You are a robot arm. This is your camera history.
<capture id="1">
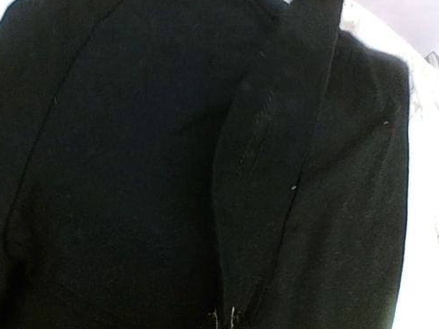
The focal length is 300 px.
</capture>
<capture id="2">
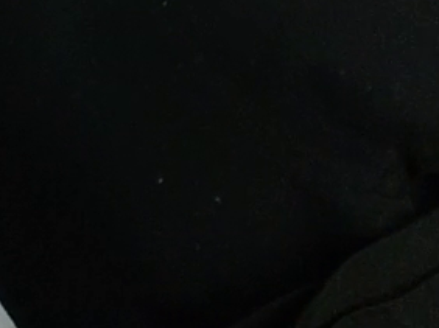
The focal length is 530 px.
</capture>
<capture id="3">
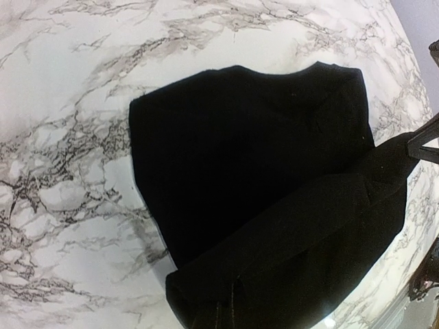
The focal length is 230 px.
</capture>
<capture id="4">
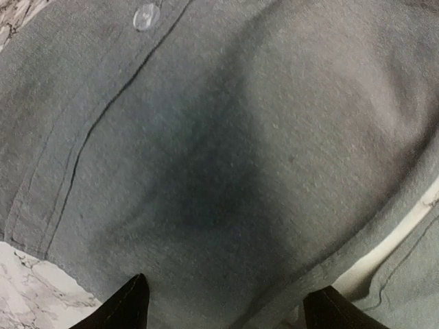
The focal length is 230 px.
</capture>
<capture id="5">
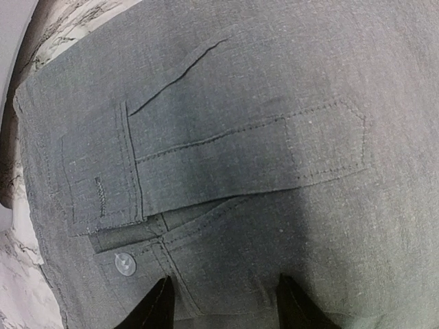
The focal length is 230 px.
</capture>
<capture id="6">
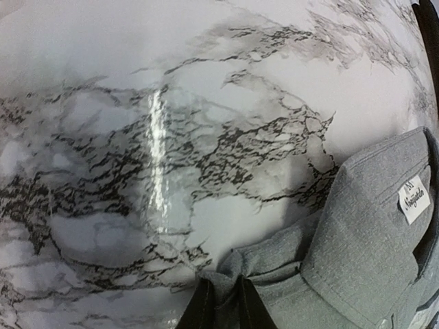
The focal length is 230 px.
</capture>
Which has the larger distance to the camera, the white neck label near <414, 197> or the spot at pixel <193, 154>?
The white neck label near <414, 197>.
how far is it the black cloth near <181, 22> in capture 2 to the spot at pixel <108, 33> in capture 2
1.7 cm.
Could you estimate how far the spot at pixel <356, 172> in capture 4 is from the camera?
8.7 cm.
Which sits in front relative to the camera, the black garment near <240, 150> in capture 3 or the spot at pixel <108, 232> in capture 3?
The spot at pixel <108, 232> in capture 3.
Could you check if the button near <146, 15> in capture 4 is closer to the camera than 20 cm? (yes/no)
Yes.
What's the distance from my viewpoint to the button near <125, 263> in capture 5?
11.2 cm.
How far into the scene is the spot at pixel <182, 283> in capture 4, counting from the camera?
10.1 cm.
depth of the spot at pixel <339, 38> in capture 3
27.1 cm.
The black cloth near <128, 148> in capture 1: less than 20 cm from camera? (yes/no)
Yes.
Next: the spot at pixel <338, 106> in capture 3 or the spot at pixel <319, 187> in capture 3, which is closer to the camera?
The spot at pixel <319, 187> in capture 3.
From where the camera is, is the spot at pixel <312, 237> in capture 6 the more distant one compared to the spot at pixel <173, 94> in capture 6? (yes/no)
Yes.
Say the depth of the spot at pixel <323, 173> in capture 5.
8.8 cm.
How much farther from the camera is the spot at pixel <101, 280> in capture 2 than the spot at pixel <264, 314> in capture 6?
4.8 cm.
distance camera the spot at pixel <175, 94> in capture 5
10.7 cm.
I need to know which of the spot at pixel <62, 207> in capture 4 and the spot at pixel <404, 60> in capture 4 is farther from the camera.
The spot at pixel <62, 207> in capture 4.
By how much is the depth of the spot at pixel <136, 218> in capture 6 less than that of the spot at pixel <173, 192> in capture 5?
2.0 cm.
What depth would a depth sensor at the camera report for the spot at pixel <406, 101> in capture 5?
7.7 cm.
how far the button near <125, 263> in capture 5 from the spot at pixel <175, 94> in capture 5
9.3 cm.
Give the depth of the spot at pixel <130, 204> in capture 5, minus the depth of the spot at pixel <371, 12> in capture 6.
-4.9 cm.
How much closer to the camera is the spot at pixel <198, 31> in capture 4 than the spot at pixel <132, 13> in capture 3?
7.9 cm.
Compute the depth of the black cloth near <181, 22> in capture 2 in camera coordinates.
11.8 cm.
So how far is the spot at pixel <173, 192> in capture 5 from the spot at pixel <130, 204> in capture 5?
2.6 cm.
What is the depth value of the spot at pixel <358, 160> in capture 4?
8.7 cm.
